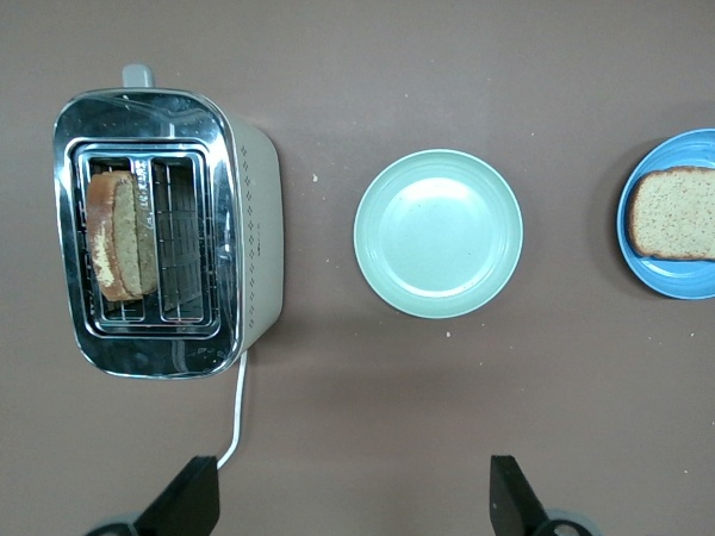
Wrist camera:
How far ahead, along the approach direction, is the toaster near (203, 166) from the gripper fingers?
Measured along the approach axis, the fingertips are short of the toaster near (203, 166) by 0.227 meters.
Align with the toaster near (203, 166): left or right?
Aligning the TCP with the toaster near (203, 166) requires a shift to the left.
